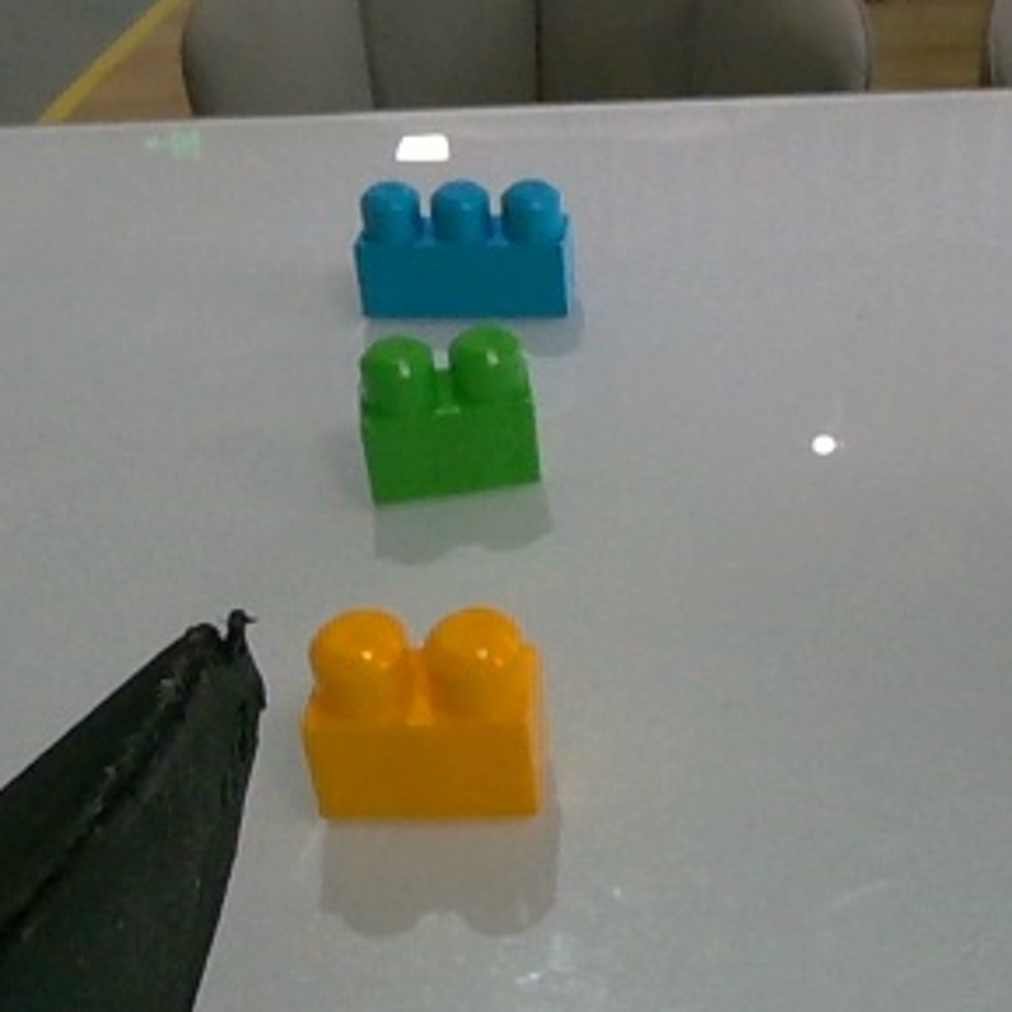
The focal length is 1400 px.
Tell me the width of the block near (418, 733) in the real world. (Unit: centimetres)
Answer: 6.5 centimetres
